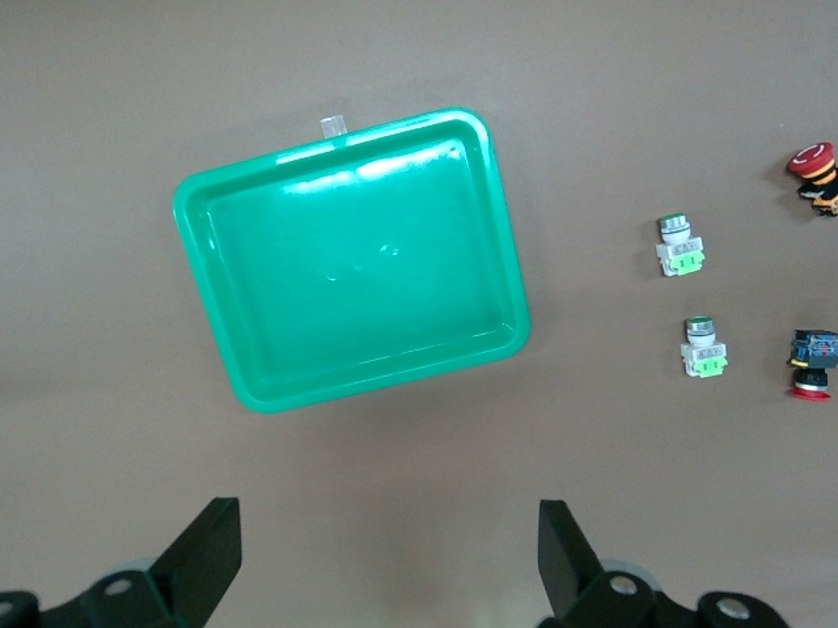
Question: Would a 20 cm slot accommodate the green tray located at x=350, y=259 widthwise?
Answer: no

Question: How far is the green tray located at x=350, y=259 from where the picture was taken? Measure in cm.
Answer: 55.4

